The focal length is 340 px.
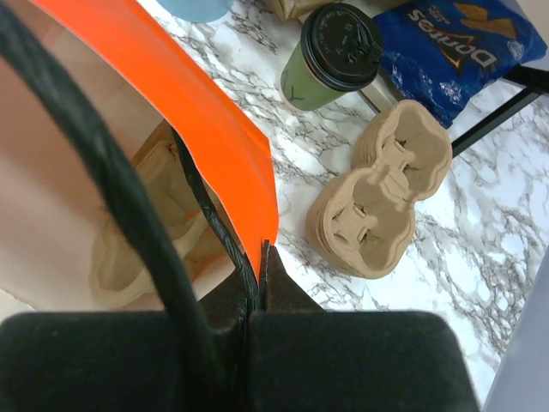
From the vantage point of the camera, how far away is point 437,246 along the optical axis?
49.4 centimetres

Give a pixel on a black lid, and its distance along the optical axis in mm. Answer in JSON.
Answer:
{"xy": [341, 45], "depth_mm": 327}

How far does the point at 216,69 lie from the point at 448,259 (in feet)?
1.375

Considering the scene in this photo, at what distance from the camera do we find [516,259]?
551 mm

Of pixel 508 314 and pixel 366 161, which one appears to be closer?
pixel 366 161

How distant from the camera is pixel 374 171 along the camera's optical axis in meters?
0.370

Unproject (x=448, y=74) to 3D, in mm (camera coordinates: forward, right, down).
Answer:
(400, 205, -160)

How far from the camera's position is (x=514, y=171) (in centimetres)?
57.1

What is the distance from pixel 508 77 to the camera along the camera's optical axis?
459mm

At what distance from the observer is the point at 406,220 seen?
379 millimetres

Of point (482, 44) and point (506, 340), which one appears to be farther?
point (506, 340)

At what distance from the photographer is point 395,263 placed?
14.29 inches

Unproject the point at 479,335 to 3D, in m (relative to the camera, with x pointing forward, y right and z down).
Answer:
(0.507, 0.308, 0.194)

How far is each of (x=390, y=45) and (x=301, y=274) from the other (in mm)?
310

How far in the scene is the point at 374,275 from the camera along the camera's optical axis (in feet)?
1.151

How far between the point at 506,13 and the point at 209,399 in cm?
63.8

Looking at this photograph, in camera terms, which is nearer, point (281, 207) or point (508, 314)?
point (281, 207)

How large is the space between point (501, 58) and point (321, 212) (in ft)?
1.047
